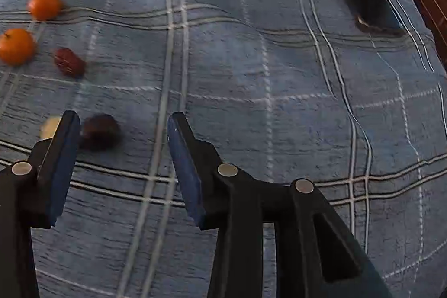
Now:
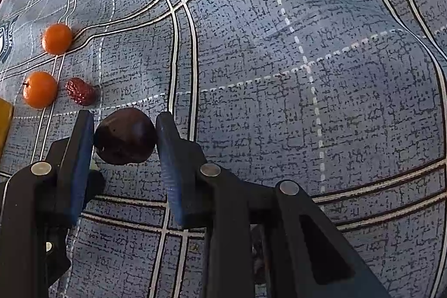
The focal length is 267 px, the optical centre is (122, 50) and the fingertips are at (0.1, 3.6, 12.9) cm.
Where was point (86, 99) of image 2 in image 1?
[74, 72]
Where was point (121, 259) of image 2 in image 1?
[98, 225]
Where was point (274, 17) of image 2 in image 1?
[257, 62]
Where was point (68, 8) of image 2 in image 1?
out of view
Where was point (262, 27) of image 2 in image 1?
[245, 65]
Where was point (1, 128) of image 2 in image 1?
out of view
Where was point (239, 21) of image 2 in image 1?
[228, 54]
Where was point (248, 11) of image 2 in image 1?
[238, 50]
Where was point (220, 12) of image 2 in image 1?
[214, 43]
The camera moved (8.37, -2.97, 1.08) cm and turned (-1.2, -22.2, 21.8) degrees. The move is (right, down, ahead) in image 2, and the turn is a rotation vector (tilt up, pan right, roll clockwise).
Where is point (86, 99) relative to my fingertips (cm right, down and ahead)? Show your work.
Match in image 1: (74, 72)
Lens distortion: small
Corrected for the turn = (74, 72) rotated by (1.2, 22.2, -21.8) degrees = (187, 63)
Parallax in x = 187 - 86 = 101 px
Pixels from centre = 187 - 122 = 65 px
Depth = (focal length × move right - pixels from centre × move ahead) / parallax = (267 × 8.37 - 65 × 1.08) / 101 = (2234.79 - 70.2) / 101 = 2164.59 / 101 = 21.4 cm
Right of the camera = (x - centre x) × depth / focal length = (86 - 122) × 21.4 / 267 = -2.9 cm
Down from the camera = (y - centre y) × depth / focal length = (99 - 50) × 21.4 / 267 = 3.9 cm
From the fingertips = (right, down, depth) - fingertips = (-2.9, 3.9, 21.4) - (0.1, 3.6, 12.9) = (-3.0, 0.3, 8.5) cm
Between the fingers? no
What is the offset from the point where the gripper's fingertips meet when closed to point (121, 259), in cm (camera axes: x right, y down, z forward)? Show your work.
Match in image 1: (98, 225)
Lens distortion: significant, but it mostly cancels in the depth
Corrected for the turn = (98, 225) rotated by (1.2, 22.2, -21.8) degrees = (274, 208)
Parallax in x = 274 - 121 = 153 px
Pixels from centre = 274 - 122 = 152 px
Depth = (focal length × move right - pixels from centre × move ahead) / parallax = (267 × 8.37 - 152 × 1.08) / 153 = (2234.79 - 164.16) / 153 = 2070.63 / 153 = 13.5 cm
Right of the camera ≈ 0.0 cm
Down from the camera ≈ 13.8 cm
From the fingertips = (right, down, depth) - fingertips = (0.0, 13.8, 13.5) - (0.1, 3.6, 12.9) = (-0.1, 10.2, 0.6) cm
Between the fingers? no
